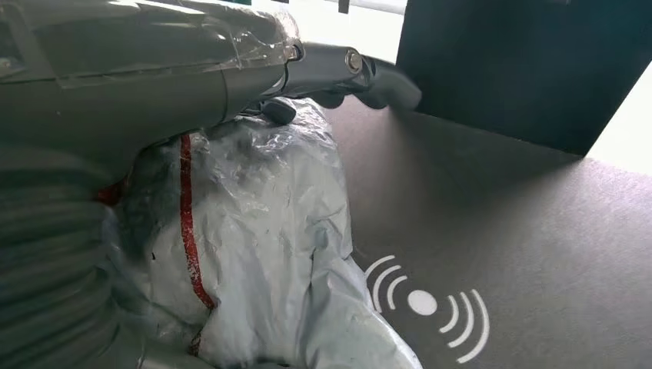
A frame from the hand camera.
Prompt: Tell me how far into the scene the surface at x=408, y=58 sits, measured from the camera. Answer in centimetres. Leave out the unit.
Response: 27.9

